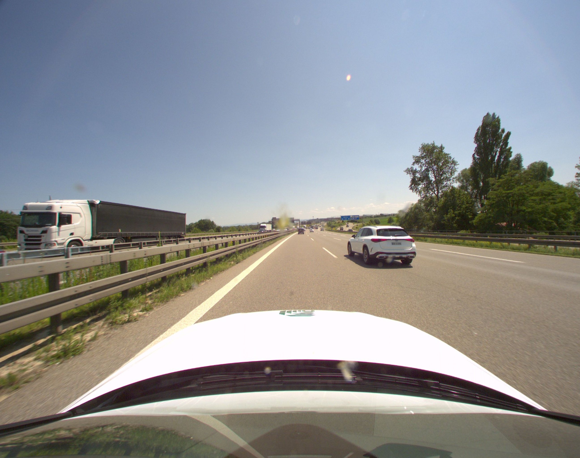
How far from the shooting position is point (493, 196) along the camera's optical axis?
3453cm

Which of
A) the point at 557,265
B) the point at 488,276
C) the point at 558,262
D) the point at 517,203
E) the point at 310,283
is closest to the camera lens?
the point at 310,283

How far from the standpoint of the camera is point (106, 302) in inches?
167

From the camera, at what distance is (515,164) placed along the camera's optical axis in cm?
5534

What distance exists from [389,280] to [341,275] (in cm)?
149

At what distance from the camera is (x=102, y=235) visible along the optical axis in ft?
57.5

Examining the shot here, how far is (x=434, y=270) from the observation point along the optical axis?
308 inches

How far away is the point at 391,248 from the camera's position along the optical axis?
7.23 metres

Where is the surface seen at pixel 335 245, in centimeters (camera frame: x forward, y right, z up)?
(1982, 379, -163)

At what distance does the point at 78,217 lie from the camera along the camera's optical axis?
51.4ft

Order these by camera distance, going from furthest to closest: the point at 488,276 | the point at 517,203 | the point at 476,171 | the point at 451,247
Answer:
the point at 476,171 → the point at 517,203 → the point at 451,247 → the point at 488,276

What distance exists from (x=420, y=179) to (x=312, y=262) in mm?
69185

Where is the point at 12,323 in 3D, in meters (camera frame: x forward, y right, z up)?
(2.46, -3.19, -1.07)

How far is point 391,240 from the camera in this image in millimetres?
7326

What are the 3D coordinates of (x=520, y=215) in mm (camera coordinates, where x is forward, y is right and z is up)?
(32489, 33962, 1812)

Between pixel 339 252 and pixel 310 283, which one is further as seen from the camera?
pixel 339 252

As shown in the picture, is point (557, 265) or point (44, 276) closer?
point (44, 276)

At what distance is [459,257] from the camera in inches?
439

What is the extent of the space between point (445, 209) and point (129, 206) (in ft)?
207

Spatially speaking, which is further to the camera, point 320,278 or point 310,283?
point 320,278

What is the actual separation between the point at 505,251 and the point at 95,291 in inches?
762

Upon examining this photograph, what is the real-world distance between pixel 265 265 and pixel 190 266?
132 inches

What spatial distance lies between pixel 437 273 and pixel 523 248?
1178cm
